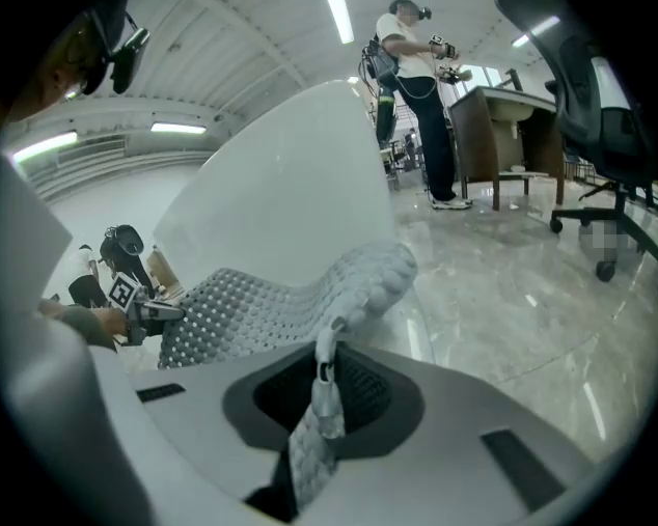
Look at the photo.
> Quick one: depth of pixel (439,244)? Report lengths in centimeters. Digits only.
59.1
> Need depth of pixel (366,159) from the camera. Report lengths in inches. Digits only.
13.5
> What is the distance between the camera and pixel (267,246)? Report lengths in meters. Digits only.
0.546
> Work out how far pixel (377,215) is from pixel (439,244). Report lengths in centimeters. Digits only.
39.8
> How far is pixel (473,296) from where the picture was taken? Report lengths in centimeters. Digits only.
31.2
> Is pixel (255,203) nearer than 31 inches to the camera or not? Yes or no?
yes
